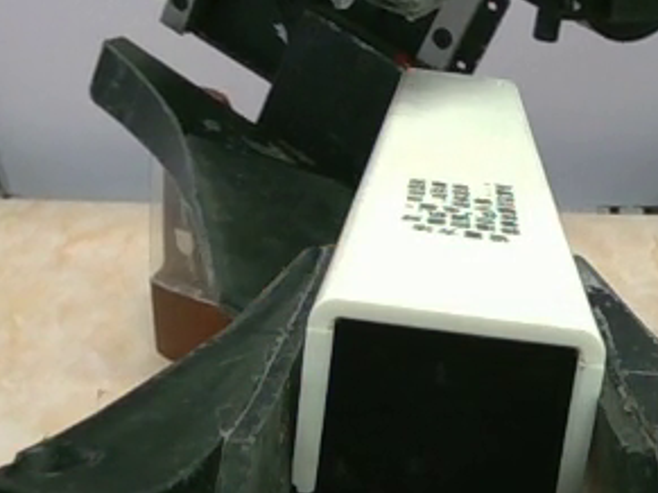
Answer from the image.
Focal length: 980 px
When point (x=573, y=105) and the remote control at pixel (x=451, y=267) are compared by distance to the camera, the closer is the remote control at pixel (x=451, y=267).
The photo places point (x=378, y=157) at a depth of 150 millimetres.
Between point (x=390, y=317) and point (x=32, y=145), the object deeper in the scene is point (x=32, y=145).
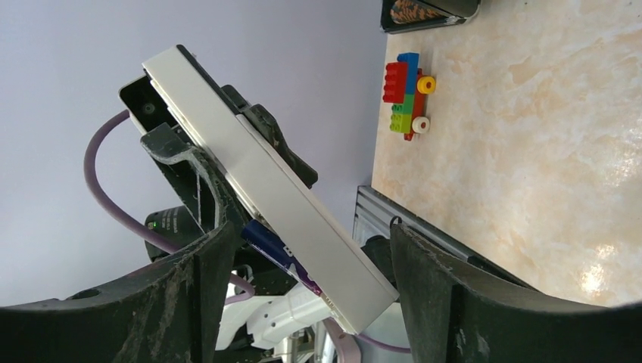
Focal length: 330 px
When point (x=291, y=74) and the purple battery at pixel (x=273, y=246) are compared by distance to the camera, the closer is the purple battery at pixel (x=273, y=246).
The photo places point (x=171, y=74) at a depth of 148 millimetres.
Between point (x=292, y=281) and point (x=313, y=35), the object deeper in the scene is point (x=313, y=35).
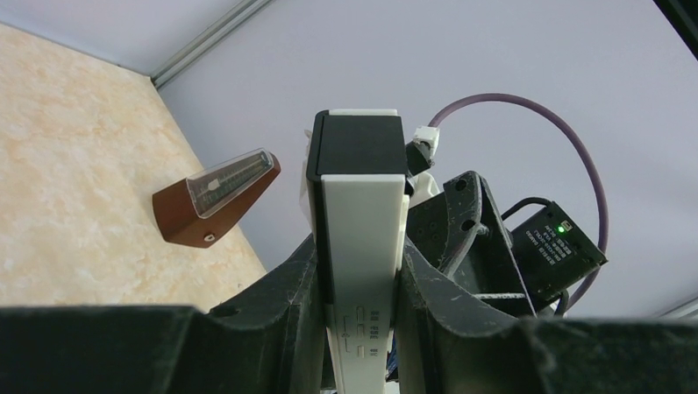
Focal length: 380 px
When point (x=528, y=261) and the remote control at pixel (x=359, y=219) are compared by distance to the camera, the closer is the remote control at pixel (x=359, y=219).
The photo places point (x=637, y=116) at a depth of 722 millimetres.
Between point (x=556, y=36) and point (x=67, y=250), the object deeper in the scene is point (x=556, y=36).
